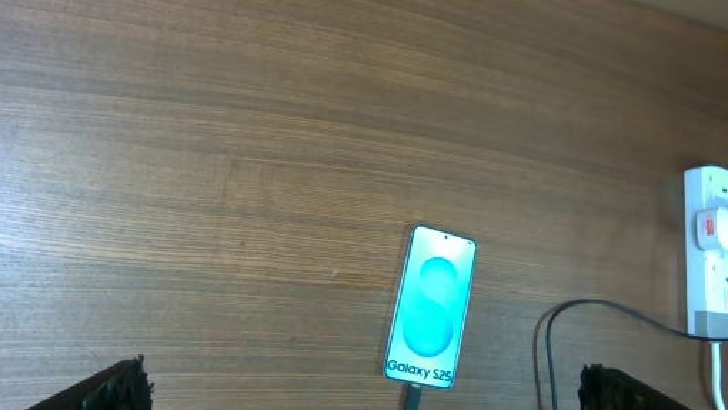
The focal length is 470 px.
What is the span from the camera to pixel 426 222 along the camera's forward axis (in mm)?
457

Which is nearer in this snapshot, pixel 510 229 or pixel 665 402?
pixel 665 402

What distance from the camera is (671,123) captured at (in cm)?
57.4

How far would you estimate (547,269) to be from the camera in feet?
1.592

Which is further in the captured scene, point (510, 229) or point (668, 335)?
point (668, 335)

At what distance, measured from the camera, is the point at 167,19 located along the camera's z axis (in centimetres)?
42.6

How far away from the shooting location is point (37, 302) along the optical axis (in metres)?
0.357

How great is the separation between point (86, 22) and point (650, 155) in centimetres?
61.3

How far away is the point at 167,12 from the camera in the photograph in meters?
0.428

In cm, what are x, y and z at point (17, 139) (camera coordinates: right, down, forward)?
(-27.6, -5.2, 37.5)

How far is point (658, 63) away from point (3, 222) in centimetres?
72.1

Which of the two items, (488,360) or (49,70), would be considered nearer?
(49,70)

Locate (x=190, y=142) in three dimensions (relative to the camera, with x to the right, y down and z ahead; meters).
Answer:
(-0.152, -0.055, 0.411)

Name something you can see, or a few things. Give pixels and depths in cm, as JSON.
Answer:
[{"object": "white socket", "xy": [713, 276], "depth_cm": 51.5}, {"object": "white adapter", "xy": [725, 230], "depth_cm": 49.3}]

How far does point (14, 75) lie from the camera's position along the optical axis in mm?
385

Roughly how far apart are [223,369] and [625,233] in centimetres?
45.5

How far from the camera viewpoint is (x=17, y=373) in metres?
0.344

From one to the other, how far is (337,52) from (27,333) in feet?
1.175
